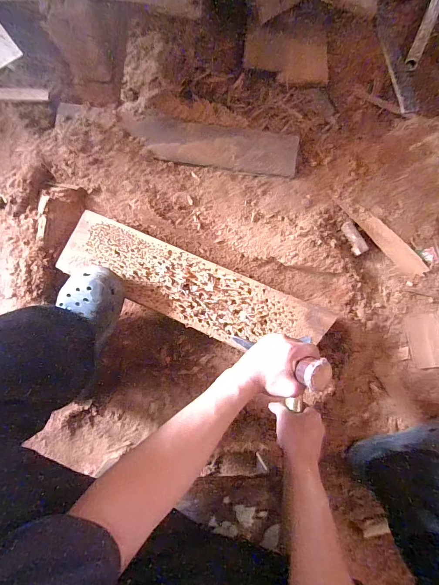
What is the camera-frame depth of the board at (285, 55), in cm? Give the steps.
Edges: (243, 54), (327, 59)
Physical span across the view ≈ 18.1 cm
Apparent span = √((327 − 243)² + (59 − 54)²) = 84 px
Focal length ≈ 320 px
Depth = focal length × physical span / apparent span = 320 × 18.1 / 84 = 69.0 cm
